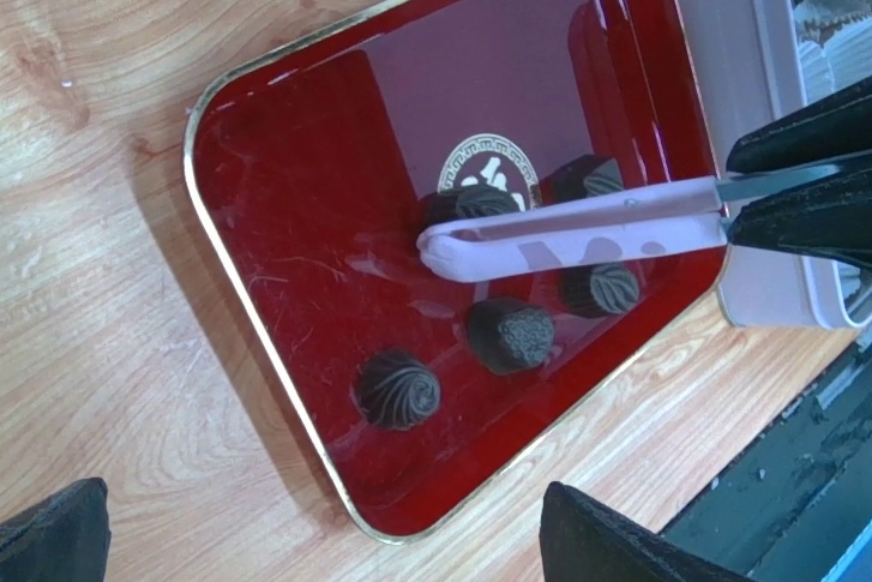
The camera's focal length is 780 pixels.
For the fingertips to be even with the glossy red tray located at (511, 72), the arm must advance 22 centimetres.
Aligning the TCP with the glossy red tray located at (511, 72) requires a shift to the right.
